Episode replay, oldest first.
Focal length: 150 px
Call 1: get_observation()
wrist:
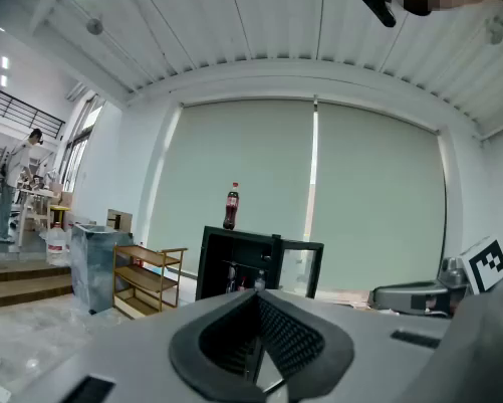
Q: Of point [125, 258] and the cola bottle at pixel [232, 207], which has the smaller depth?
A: the cola bottle at pixel [232, 207]
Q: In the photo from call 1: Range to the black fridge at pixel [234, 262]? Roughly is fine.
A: 95 cm
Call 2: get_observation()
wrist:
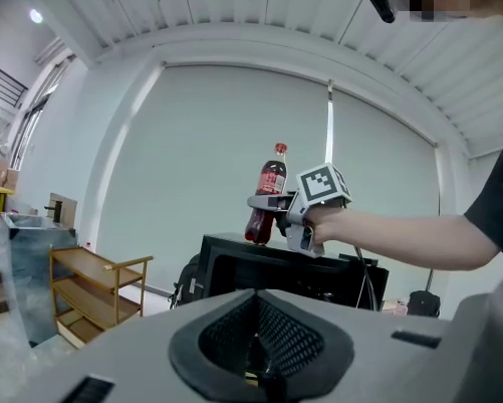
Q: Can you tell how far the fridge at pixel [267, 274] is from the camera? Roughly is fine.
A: 57 cm
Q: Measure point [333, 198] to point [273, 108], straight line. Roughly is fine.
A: 130 cm
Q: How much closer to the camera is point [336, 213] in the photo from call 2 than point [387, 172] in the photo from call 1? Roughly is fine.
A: 103 cm
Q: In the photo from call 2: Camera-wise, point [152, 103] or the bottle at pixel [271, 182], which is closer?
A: the bottle at pixel [271, 182]
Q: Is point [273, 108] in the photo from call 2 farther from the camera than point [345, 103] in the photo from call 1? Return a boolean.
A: false
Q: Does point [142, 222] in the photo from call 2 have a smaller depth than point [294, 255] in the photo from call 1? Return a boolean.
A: false
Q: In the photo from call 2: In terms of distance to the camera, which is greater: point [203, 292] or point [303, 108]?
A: point [303, 108]
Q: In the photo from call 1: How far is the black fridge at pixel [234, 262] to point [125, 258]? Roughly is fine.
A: 134 cm
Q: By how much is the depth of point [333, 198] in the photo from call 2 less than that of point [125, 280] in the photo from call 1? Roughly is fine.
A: 101 cm
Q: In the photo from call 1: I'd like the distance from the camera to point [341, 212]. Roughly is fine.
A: 130 cm
